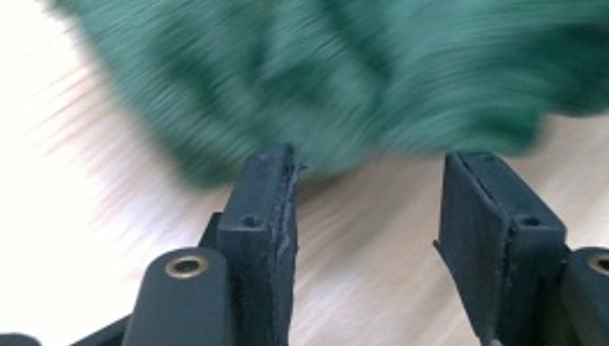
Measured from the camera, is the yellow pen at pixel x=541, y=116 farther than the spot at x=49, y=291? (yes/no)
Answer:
I'd need a view that shows the yellow pen, and this one doesn't.
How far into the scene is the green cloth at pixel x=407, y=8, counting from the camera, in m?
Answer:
about 0.119 metres
